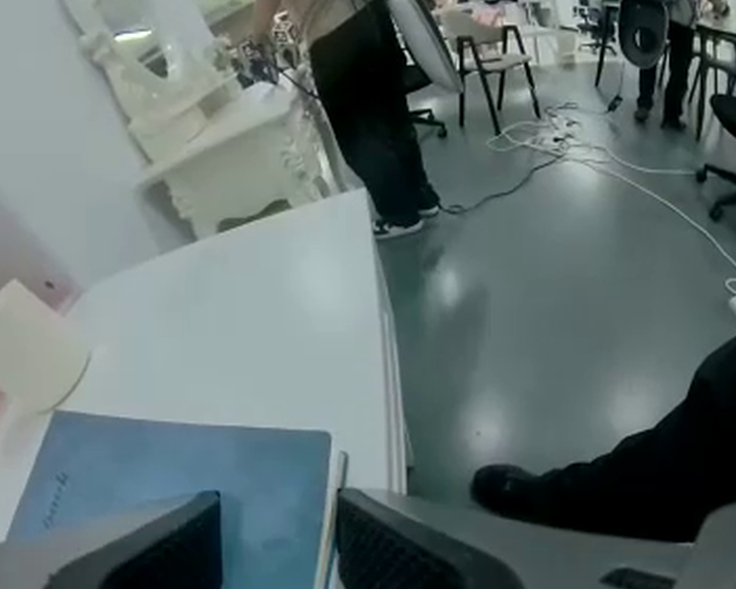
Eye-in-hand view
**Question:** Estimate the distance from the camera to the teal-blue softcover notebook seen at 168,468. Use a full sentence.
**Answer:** The camera's distance to the teal-blue softcover notebook seen at 168,468 comes out to 105 millimeters.

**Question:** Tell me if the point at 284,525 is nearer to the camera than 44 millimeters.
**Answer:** No.

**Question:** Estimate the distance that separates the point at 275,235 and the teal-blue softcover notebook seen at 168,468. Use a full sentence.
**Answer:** Between the point at 275,235 and the teal-blue softcover notebook seen at 168,468, the distance is 191 millimeters.

